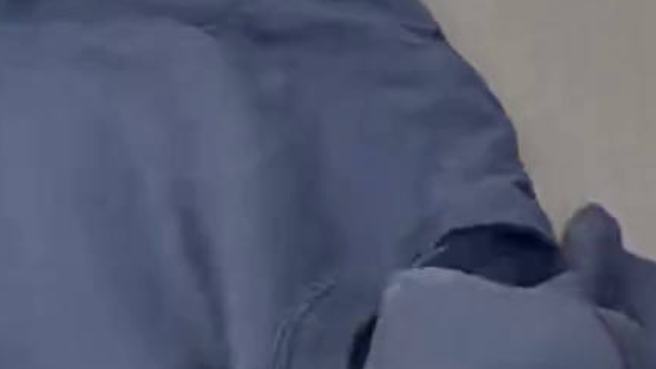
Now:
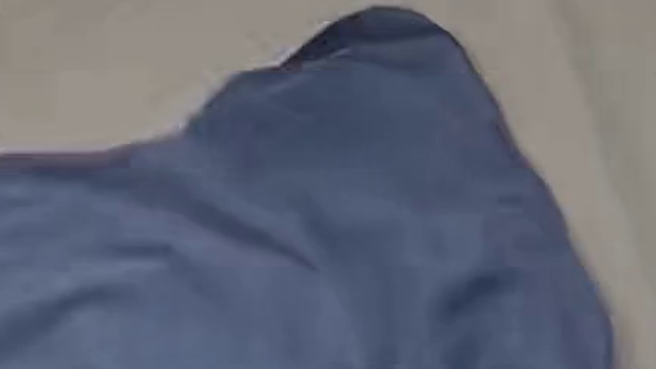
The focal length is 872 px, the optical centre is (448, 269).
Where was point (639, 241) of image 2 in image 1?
out of view
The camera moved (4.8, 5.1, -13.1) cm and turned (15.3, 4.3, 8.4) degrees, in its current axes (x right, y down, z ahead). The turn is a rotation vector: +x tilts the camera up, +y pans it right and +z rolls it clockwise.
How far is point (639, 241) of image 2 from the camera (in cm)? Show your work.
In image 1: out of view, so can't triangulate
Estimated depth ≈ 44.7 cm
